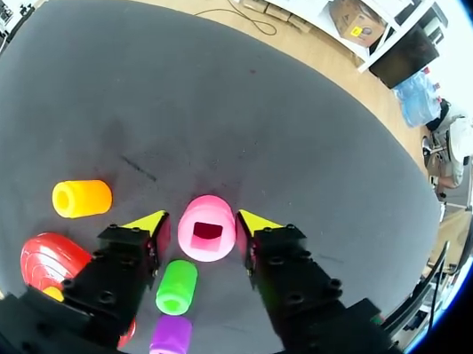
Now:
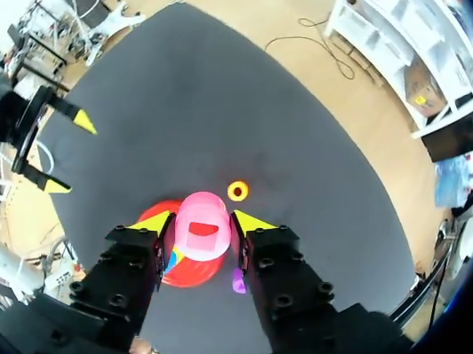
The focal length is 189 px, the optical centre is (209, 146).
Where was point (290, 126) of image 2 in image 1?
[152, 62]
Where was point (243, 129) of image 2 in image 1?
[84, 97]
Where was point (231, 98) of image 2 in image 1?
[72, 65]
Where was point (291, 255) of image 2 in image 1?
on the gripper
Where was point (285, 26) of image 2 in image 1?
[190, 5]
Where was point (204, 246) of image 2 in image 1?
moved
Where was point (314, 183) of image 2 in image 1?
[225, 137]
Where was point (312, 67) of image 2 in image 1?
hidden
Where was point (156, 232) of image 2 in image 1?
on the gripper
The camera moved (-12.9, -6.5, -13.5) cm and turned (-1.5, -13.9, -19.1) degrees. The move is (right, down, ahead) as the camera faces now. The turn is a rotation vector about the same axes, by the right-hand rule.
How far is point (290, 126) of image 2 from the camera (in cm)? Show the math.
In image 1: (152, 62)
Lens distortion: too large to triangulate
Estimated depth: about 31.5 cm
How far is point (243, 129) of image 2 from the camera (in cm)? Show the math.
In image 1: (84, 97)
Lens distortion: too large to triangulate
Estimated depth: about 33.1 cm
